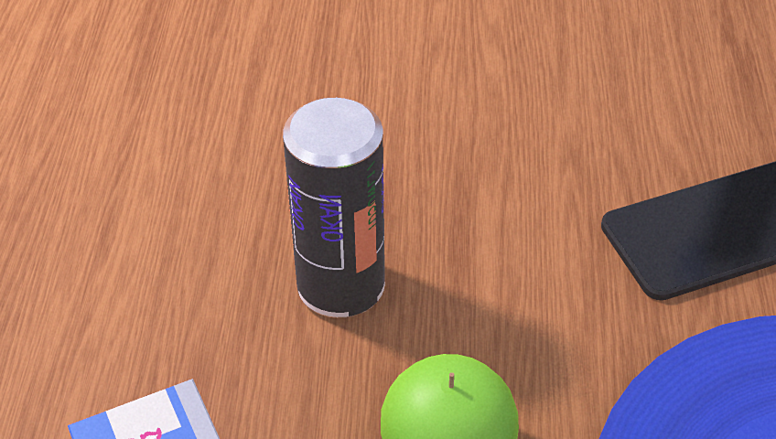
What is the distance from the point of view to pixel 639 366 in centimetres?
72.5

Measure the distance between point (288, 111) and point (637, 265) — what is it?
265mm

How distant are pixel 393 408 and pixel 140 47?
1.314 ft

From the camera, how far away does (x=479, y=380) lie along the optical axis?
64.1 cm

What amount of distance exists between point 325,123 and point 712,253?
263 millimetres

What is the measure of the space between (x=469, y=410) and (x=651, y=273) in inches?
7.40

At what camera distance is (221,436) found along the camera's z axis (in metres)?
0.694

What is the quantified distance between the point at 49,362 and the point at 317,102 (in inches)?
8.66

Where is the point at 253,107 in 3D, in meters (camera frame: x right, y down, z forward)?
(-0.094, -0.078, 0.875)

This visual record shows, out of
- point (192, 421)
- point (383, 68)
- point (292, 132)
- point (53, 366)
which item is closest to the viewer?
point (192, 421)

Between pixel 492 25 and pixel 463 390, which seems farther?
pixel 492 25

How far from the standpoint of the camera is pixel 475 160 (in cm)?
83.9

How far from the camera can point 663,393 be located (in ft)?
2.283

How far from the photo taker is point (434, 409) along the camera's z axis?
629 mm

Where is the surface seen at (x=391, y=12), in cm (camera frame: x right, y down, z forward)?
(0.2, -15.5, 94.6)

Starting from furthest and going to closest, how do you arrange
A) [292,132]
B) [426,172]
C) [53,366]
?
[426,172] → [53,366] → [292,132]

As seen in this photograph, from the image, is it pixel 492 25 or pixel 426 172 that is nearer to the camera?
pixel 426 172

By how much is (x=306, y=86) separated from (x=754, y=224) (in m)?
0.319

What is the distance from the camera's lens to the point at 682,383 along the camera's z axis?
27.60 inches

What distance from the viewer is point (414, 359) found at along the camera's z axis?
2.391ft

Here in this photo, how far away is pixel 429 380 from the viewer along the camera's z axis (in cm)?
64.0

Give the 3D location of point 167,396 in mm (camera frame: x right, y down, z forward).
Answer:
(-110, 88, 628)
